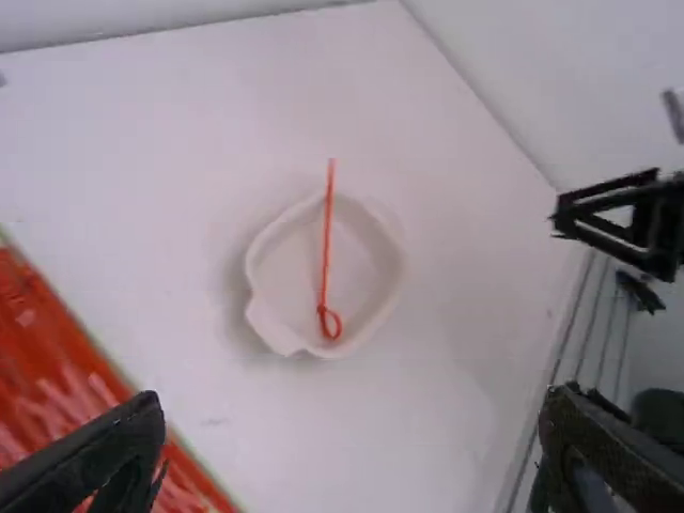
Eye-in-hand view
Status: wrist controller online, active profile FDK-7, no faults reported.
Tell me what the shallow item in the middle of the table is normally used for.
It is a dish, normally used for holding or serving small amounts of food or other small items.

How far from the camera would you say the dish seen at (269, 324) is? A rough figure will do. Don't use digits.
thirty-six centimetres

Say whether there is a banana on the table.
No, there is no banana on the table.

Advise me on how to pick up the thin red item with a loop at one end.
Grip it gently by the straight end that sticks up past the rim, and lift it slowly so it doesn't bend or snag.

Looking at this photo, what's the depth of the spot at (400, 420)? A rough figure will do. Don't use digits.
forty-four centimetres

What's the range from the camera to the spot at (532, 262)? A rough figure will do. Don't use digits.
seventy-two centimetres

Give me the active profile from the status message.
FDK-7

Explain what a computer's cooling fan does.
It moves air over hot parts such as the processor to stop them overheating.

